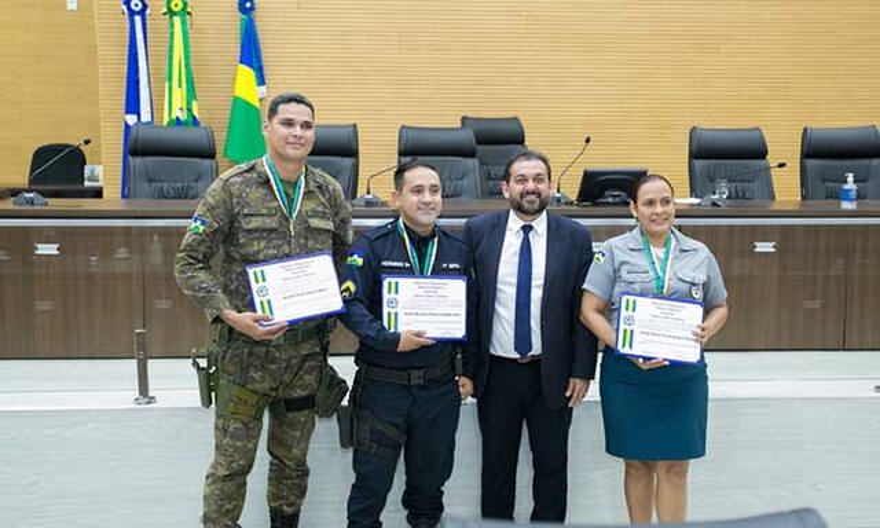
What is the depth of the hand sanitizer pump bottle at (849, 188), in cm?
468.4
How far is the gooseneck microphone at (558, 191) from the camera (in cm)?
450.0
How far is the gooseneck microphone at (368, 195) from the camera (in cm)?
424.2
